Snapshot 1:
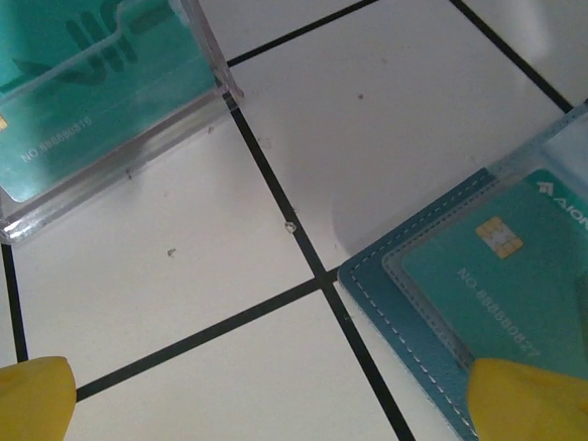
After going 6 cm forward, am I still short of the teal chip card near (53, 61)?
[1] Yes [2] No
[1] Yes
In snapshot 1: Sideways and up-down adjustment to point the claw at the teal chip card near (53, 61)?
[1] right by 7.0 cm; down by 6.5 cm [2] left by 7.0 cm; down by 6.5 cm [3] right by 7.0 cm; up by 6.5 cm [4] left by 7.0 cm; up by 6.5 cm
[4] left by 7.0 cm; up by 6.5 cm
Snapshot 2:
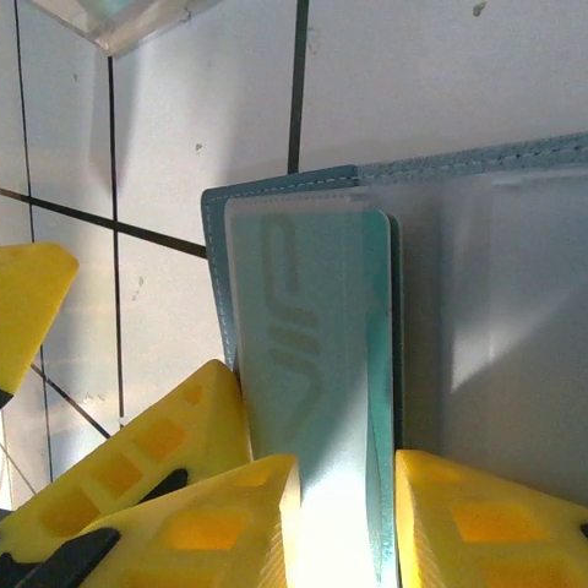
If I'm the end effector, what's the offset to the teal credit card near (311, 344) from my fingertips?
left by 0.7 cm; up by 1.6 cm; forward by 2.2 cm
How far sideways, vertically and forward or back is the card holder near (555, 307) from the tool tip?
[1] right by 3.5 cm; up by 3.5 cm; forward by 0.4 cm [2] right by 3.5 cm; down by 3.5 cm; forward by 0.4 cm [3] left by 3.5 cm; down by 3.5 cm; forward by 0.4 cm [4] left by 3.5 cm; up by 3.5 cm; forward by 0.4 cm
[1] right by 3.5 cm; up by 3.5 cm; forward by 0.4 cm
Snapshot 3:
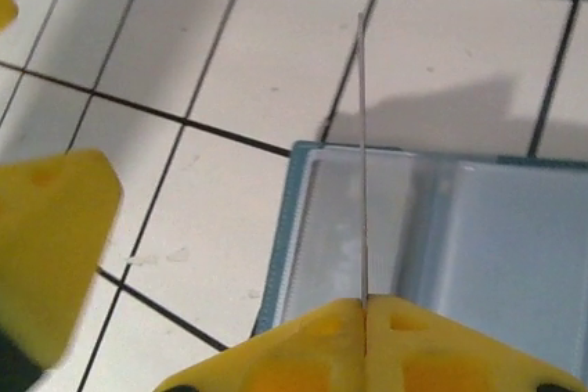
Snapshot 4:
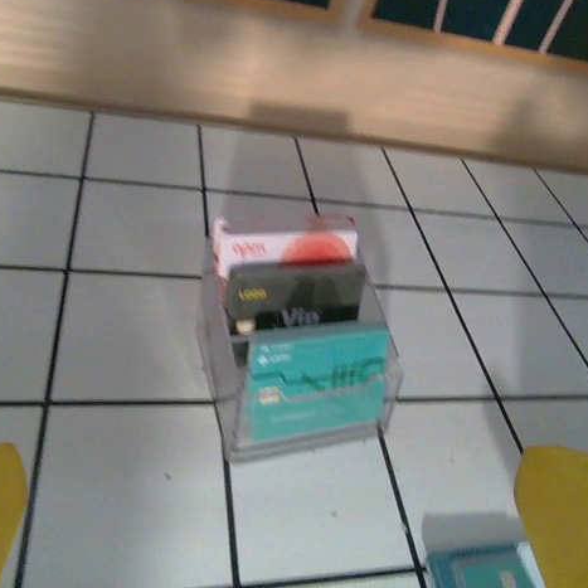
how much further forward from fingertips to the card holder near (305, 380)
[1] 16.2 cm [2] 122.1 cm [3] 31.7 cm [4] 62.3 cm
[1] 16.2 cm
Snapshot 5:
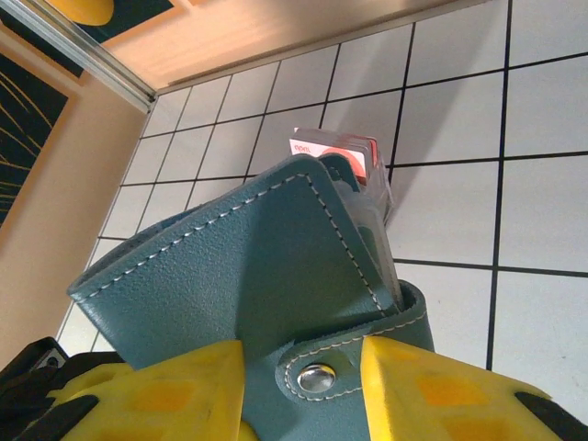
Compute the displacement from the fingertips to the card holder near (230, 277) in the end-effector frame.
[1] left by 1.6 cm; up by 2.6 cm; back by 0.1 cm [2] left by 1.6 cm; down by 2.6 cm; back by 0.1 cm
[1] left by 1.6 cm; up by 2.6 cm; back by 0.1 cm
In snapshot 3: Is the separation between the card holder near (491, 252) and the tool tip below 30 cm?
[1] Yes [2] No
[1] Yes
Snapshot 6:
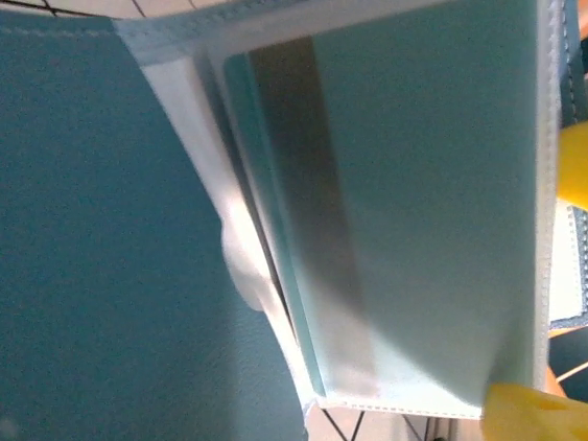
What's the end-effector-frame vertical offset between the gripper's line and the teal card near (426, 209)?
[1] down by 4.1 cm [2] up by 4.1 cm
[2] up by 4.1 cm
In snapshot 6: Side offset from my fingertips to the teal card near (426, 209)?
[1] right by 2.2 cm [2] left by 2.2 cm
[1] right by 2.2 cm
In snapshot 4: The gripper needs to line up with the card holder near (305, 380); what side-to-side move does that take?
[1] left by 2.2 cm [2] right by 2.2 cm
[2] right by 2.2 cm
